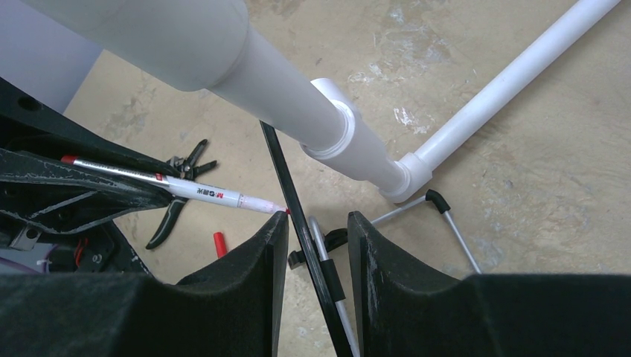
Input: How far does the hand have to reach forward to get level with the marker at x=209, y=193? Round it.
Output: 4 cm.
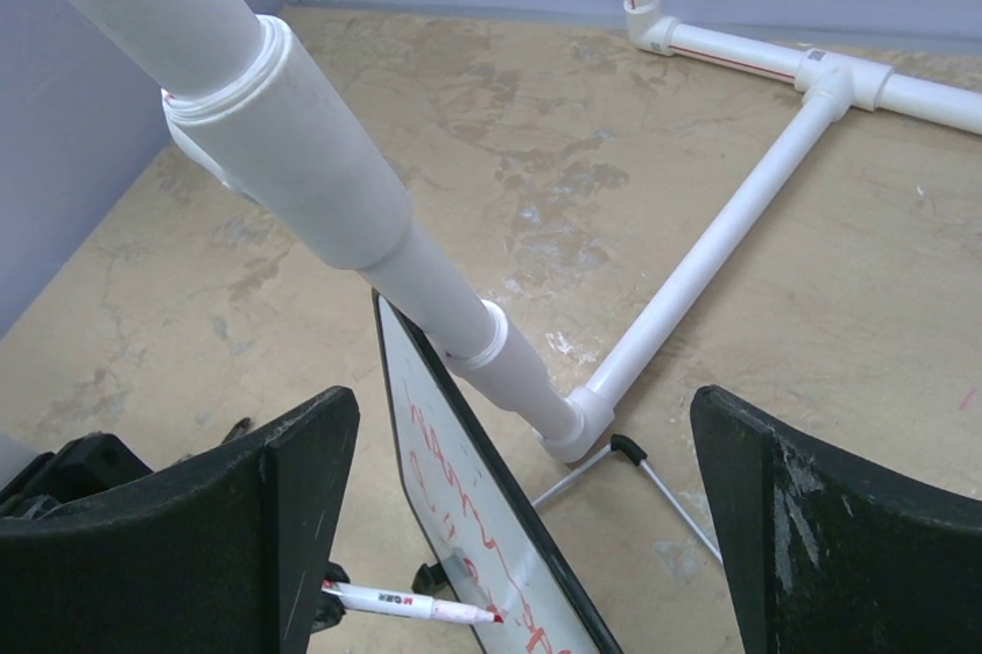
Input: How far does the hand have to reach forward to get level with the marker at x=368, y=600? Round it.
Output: 1 cm.
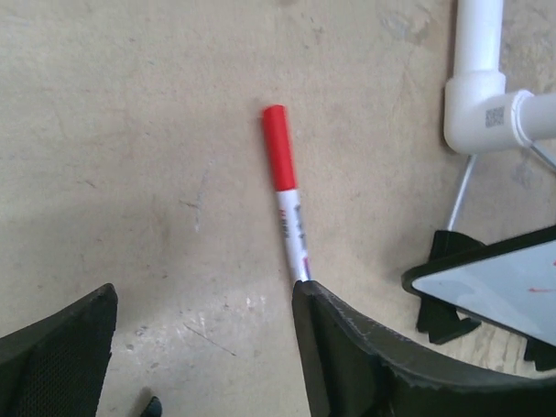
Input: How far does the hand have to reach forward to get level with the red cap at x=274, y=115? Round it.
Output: 9 cm.
